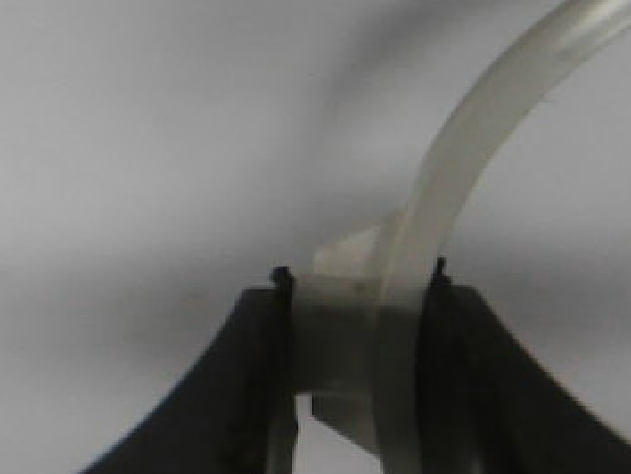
Which of these is closer to the viewer: the point at x=564, y=405 or the point at x=380, y=332? Tell me briefly.
The point at x=564, y=405, I think.

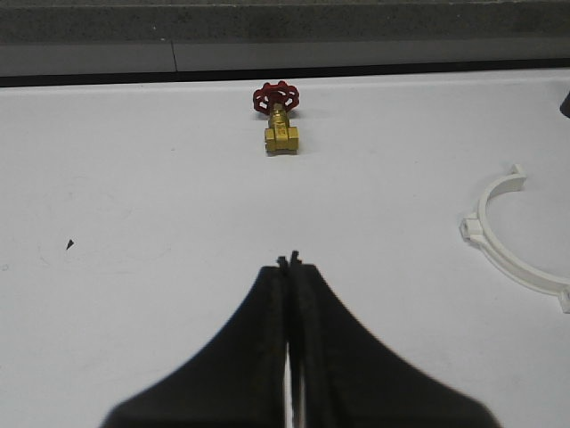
Which of these is closer to the viewer: the point at x=458, y=265 or the point at x=527, y=89? Tell me briefly.
The point at x=458, y=265, I think.

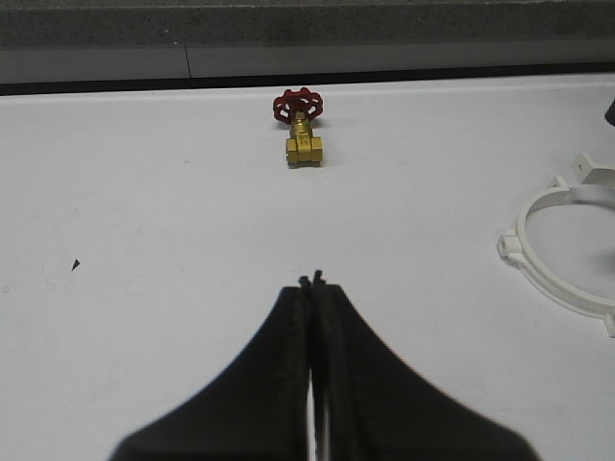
Which of these is closer to the viewer: the point at x=554, y=107 or the point at x=1, y=256? Tell me briefly.
The point at x=1, y=256, I think.

